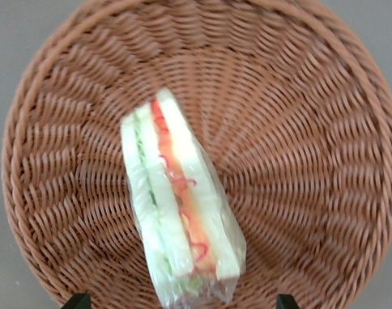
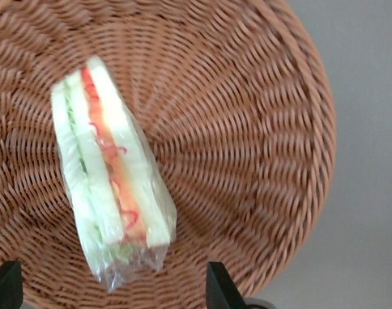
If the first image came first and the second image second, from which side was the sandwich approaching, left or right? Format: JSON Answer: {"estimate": "right"}
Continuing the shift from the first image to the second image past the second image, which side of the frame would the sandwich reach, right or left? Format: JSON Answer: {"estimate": "left"}
